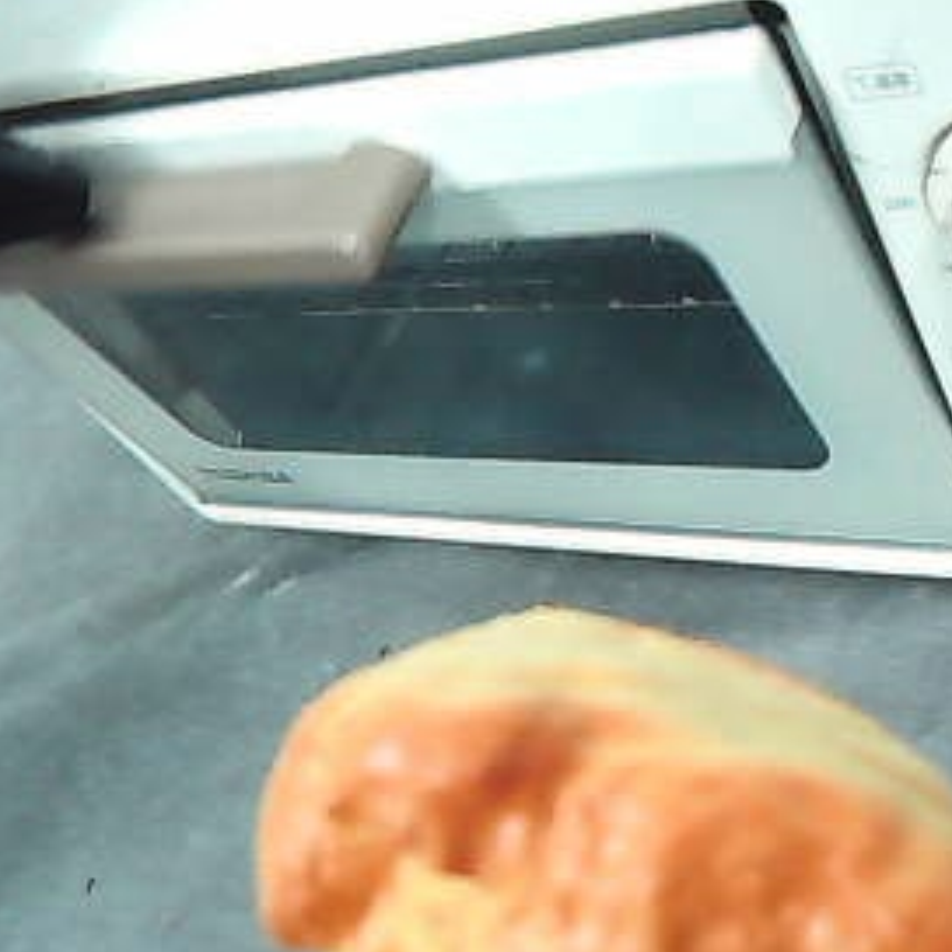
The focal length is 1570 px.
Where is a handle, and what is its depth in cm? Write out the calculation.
Position in the image: (274, 222)
Edge pixels: (186, 174), (192, 289)
Span in pixels = √((192 - 186)² + (289 - 174)²) = 115 px
True span ≈ 2.6 cm
Depth = focal length · true span / span in pixels = 1570 · 2.6 / 115 = 35.5 cm
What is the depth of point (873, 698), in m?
0.424
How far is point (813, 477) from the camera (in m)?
0.394
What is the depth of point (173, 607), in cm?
57.8
